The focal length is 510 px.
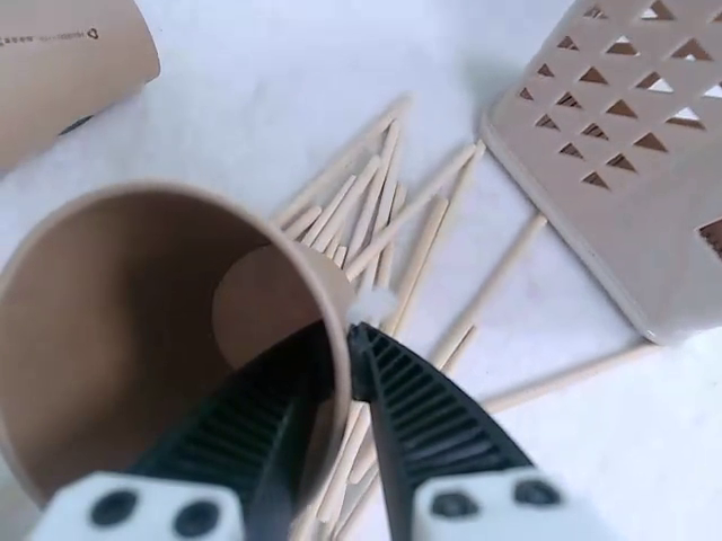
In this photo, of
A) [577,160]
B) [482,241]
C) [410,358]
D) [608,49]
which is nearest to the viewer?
[410,358]

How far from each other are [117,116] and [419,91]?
0.466 ft

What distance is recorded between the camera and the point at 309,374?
0.12 metres

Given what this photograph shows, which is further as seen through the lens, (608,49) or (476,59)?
(476,59)

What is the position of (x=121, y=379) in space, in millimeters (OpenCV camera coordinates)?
(-71, 31, 146)

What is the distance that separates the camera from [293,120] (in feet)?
0.79

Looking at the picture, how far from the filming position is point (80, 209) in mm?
116

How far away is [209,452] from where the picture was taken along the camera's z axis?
3.49 inches

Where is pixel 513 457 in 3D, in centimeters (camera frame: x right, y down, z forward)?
(2.4, 3.2, 8.8)

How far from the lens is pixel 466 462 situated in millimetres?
87

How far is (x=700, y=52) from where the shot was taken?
151 millimetres

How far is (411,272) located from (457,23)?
14.2 cm

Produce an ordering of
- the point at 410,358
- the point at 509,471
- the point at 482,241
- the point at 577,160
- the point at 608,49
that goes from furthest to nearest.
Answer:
the point at 482,241, the point at 577,160, the point at 608,49, the point at 410,358, the point at 509,471

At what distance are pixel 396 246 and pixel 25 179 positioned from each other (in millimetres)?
160

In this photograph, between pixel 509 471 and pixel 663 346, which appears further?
pixel 663 346

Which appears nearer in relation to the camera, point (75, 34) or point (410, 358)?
point (410, 358)

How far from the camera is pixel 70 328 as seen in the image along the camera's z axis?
13.1 centimetres

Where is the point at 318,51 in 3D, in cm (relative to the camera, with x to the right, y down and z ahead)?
(-2.6, -10.9, 25.3)

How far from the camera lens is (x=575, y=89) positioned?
0.635ft

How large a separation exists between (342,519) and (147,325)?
11.0cm

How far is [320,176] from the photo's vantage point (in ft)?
0.77

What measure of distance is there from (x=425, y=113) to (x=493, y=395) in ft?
0.46

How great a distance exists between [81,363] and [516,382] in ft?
0.56
